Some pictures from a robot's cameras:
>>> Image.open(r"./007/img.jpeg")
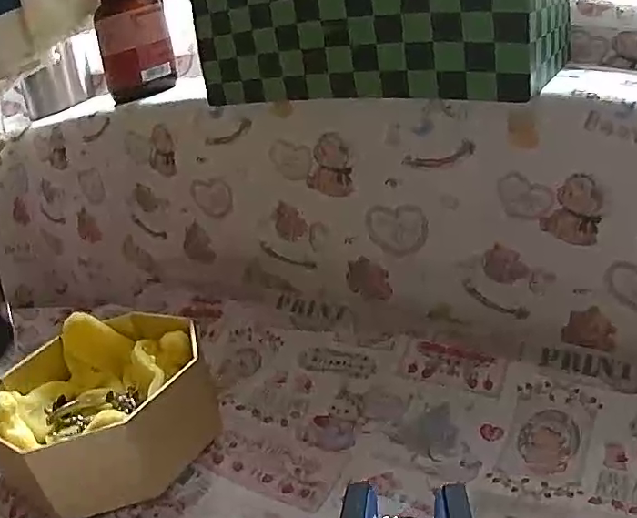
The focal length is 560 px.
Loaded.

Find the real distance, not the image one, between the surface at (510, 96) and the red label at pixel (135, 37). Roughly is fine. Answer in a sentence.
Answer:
I'd say 284 mm.
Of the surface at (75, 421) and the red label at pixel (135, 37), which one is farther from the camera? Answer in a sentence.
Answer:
That's the red label at pixel (135, 37).
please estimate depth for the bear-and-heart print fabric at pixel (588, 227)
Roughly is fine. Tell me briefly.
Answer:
Looks like 244 mm.
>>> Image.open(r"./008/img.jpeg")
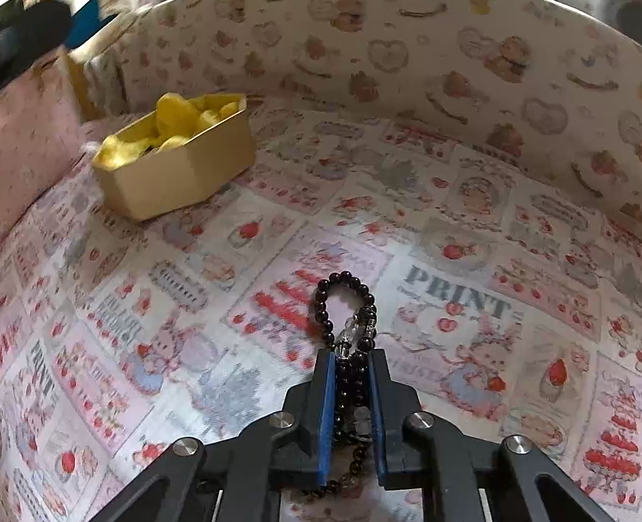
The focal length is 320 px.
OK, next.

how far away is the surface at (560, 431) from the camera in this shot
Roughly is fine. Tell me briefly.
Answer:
About 91 mm from the camera.
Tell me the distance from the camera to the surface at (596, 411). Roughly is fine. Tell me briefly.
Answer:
Roughly 90 mm from the viewpoint.
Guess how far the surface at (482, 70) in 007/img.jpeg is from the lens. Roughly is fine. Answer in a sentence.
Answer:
The surface at (482, 70) in 007/img.jpeg sits about 218 mm away.
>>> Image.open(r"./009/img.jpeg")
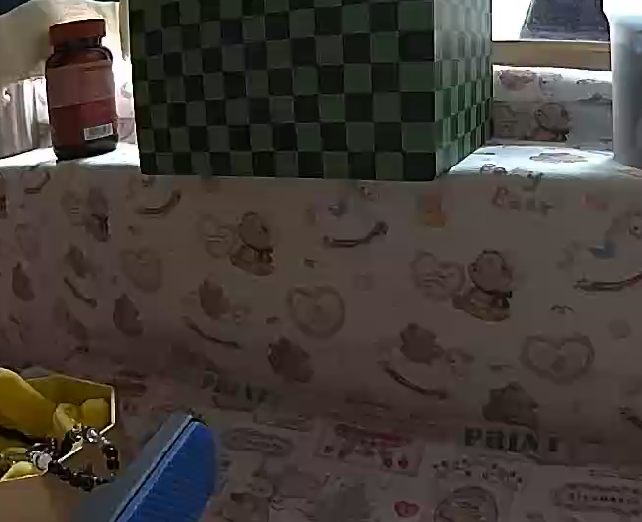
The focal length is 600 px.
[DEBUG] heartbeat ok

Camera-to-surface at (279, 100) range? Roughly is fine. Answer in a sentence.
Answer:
That's 276 mm.
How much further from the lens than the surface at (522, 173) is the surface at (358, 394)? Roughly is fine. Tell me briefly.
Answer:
Just about 77 mm.
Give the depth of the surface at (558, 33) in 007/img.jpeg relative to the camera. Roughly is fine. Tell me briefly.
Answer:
Somewhere near 255 mm.
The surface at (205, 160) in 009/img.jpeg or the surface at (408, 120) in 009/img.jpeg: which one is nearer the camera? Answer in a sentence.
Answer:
The surface at (408, 120) in 009/img.jpeg is in front.
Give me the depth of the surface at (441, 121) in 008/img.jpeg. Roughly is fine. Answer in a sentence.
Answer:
That's 234 mm.
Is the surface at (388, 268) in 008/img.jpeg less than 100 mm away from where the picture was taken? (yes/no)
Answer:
no
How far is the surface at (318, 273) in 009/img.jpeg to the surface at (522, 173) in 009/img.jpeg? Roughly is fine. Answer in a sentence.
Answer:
It comes to 121 mm.
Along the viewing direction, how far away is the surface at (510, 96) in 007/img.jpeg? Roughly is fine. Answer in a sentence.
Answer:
It's roughly 218 mm from the lens.
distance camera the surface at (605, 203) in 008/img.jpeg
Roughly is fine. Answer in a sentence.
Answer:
It's 179 mm away.
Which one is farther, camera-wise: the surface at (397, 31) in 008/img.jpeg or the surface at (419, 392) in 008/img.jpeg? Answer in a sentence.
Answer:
The surface at (397, 31) in 008/img.jpeg is farther.
